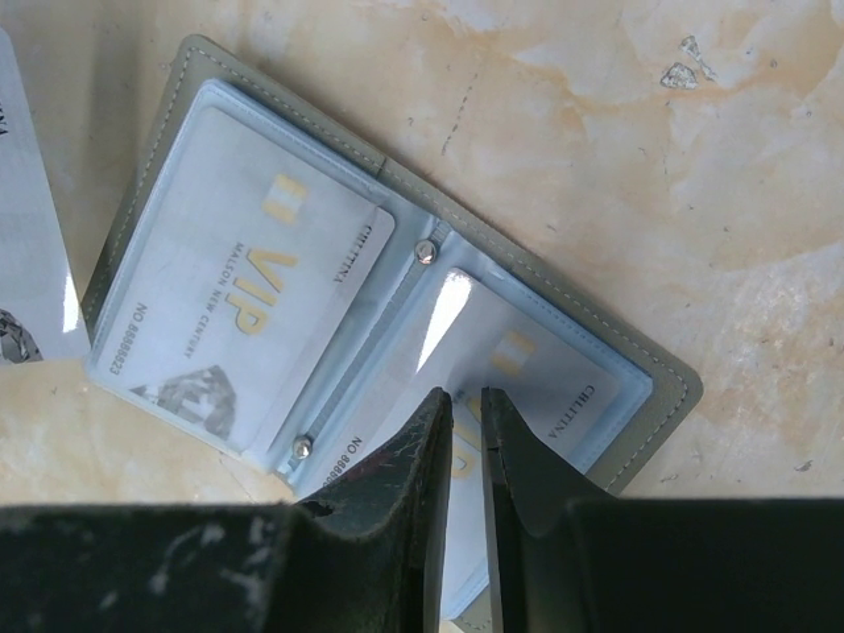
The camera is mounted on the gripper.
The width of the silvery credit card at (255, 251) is 5.7 centimetres.
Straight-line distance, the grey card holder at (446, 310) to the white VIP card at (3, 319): 11.5 centimetres.
